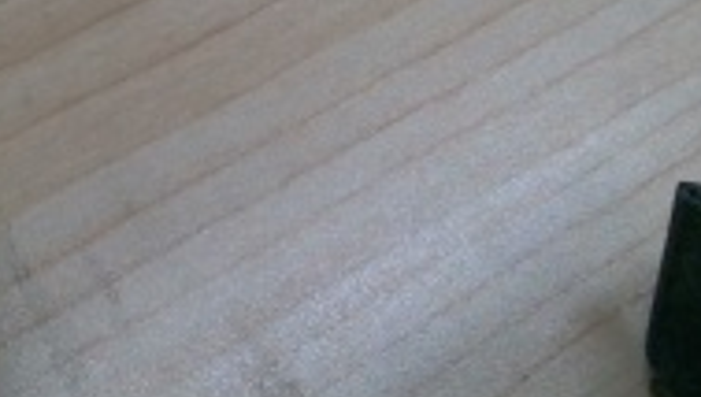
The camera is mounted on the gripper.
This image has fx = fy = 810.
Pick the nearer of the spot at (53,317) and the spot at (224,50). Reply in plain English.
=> Looks like the spot at (53,317).
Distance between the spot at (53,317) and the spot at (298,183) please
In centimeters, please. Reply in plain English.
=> They're about 3.7 centimetres apart.
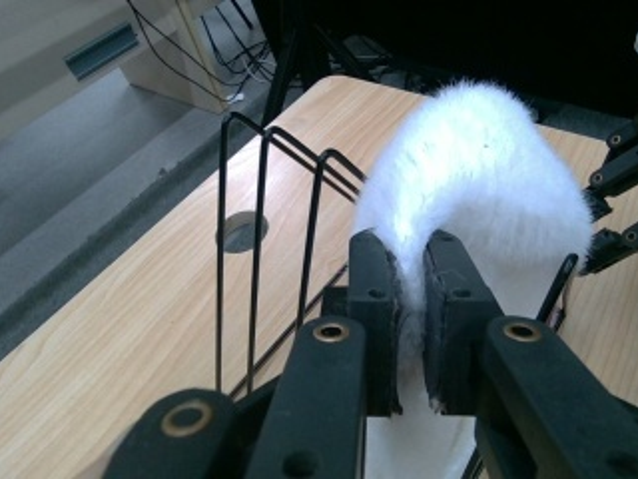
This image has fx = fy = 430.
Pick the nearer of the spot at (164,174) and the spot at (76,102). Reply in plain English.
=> Looks like the spot at (164,174).
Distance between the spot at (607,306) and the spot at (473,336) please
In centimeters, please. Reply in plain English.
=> They're about 27.2 centimetres apart.
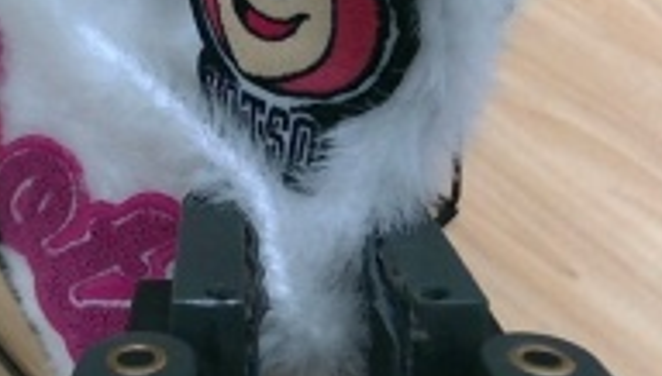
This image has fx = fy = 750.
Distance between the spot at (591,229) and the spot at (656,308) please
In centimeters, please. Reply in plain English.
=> They're about 3.7 centimetres apart.
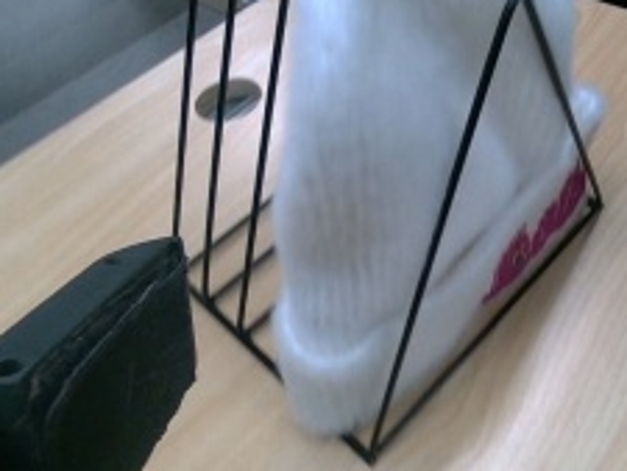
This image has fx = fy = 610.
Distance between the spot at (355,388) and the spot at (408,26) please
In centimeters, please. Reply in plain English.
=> They're about 14.5 centimetres apart.
